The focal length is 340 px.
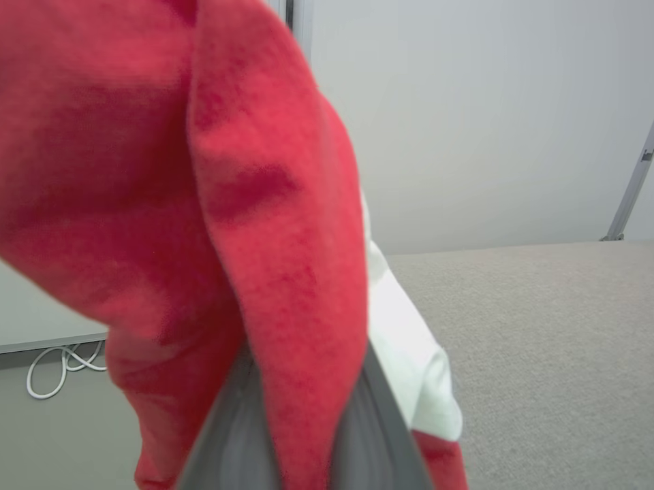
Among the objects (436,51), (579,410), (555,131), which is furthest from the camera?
(555,131)

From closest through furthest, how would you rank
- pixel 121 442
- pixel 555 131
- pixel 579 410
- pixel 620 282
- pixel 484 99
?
pixel 579 410 → pixel 620 282 → pixel 121 442 → pixel 484 99 → pixel 555 131

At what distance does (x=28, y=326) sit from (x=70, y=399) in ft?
0.57

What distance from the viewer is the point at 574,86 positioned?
32.01 inches

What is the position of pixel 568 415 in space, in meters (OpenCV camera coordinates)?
(0.185, 0.131, 0.259)

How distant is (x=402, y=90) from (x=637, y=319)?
1.795 ft

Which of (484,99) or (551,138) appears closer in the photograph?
(484,99)

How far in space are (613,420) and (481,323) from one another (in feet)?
0.42

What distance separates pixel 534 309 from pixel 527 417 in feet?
0.55

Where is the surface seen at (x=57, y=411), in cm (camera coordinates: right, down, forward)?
(-52.6, 32.6, 60.7)

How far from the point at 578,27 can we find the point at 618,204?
60.3 cm

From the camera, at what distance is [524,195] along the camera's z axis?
91.9 centimetres

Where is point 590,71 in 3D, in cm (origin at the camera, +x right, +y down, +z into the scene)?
(63.6, -42.0, 80.8)

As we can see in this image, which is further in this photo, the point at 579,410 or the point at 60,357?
the point at 60,357

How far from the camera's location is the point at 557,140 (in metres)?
0.87

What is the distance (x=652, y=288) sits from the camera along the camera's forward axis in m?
0.45

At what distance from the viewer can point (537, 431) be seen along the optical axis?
246 millimetres

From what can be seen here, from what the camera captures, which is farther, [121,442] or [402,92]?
[402,92]

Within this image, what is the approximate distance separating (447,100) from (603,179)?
24.57 inches

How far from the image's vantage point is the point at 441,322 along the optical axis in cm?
35.6

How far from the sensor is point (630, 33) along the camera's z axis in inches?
31.29

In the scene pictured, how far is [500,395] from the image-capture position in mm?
275

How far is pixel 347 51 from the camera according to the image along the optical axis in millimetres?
626
